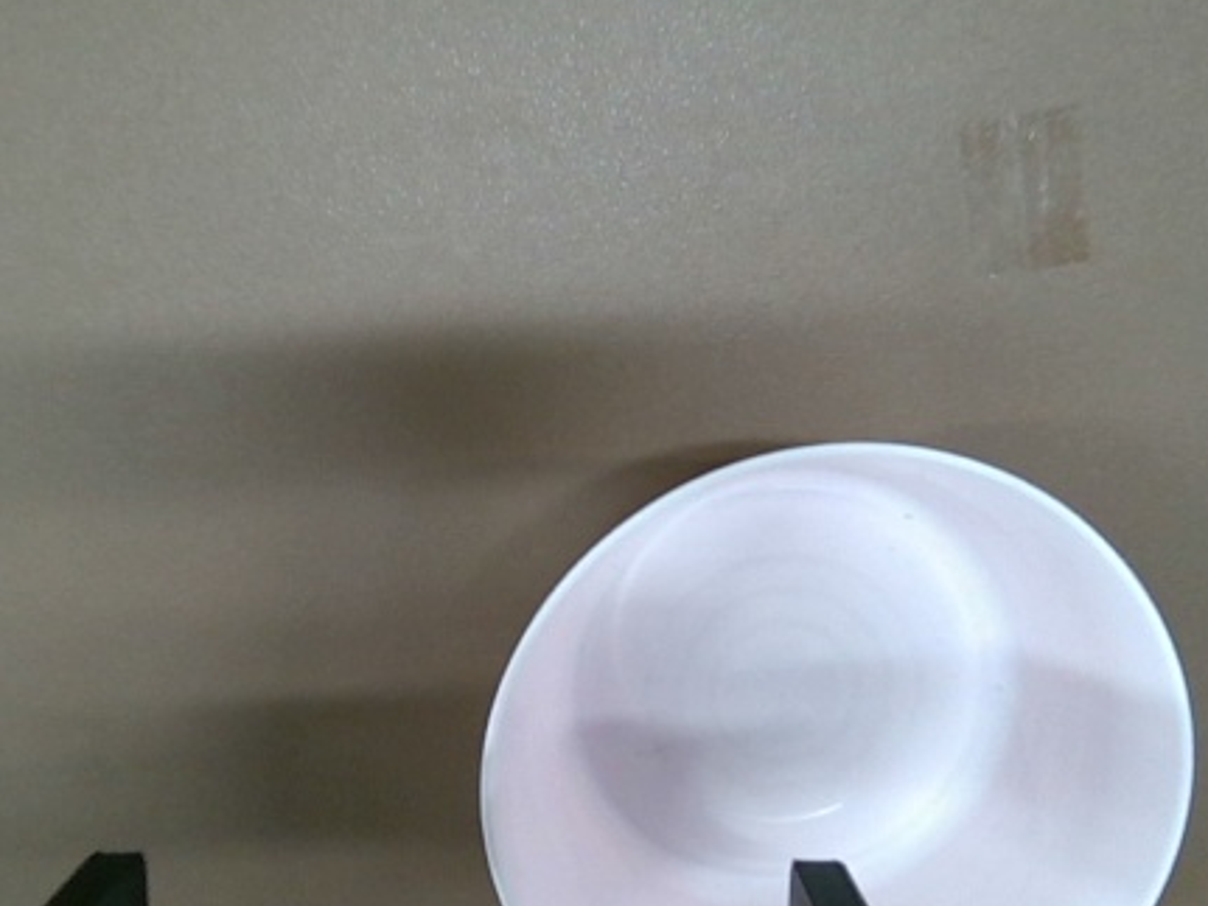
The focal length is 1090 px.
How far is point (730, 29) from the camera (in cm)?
19.7
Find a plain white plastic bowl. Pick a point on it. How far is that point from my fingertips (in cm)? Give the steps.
Where the fingertips would meet: pixel (472, 880), depth ≈ 16.4 cm
Plain white plastic bowl: pixel (864, 654), depth ≈ 21.9 cm
Ahead = object depth - fingertip depth = 21.9 - 16.4 = 5.5 cm
Right of the fingertips ≈ 7.6 cm
Down from the fingertips ≈ -2.5 cm
Total distance = √(ahead² + right² + down²) = √(5.5² + 7.6² + (-2.5)²) = 9.7 cm
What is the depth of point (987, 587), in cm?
21.1
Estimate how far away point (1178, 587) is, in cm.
21.9
